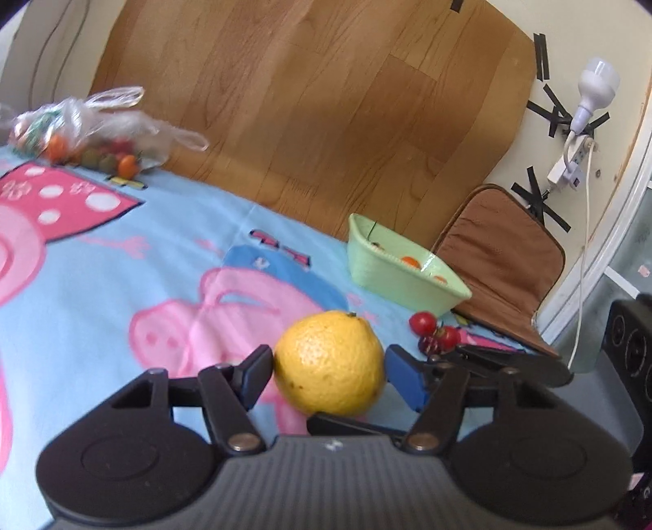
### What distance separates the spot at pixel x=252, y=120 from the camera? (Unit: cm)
43.4

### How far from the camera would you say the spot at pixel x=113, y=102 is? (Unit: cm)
28.4

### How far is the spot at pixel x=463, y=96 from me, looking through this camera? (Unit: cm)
41.0

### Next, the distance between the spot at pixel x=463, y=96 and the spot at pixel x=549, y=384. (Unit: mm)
469

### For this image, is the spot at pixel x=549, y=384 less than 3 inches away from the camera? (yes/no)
no

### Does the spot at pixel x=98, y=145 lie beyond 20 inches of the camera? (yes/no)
no

